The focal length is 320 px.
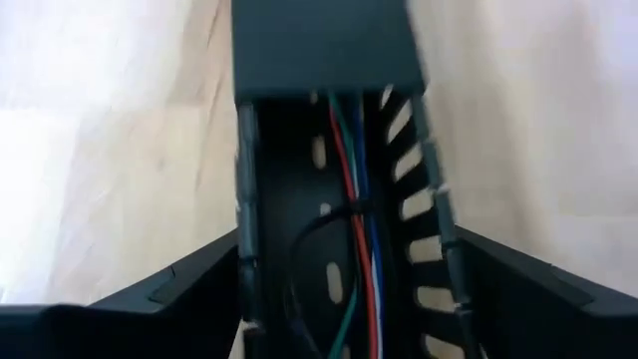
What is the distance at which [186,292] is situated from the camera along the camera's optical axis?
6.2 centimetres

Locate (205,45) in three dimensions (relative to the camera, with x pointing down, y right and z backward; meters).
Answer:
(-0.062, -0.052, -0.144)

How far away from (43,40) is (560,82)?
0.238 metres

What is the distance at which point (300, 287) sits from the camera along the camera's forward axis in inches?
4.35

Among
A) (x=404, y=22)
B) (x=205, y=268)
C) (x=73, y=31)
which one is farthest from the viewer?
(x=73, y=31)

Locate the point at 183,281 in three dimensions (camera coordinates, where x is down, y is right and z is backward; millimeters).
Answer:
(20, -28, -65)

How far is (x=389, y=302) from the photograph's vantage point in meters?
0.112

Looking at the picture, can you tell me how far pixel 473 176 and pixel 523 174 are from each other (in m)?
0.024

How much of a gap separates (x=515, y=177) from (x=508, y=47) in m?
0.069

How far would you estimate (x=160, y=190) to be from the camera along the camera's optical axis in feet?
0.409

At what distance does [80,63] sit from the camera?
13.6 centimetres

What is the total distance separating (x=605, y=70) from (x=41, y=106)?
0.261 metres

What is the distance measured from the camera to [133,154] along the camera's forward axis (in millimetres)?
127

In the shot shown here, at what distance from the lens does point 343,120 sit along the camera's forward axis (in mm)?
120

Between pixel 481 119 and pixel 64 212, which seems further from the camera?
pixel 481 119

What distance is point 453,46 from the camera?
0.517 ft

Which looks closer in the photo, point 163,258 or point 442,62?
point 163,258
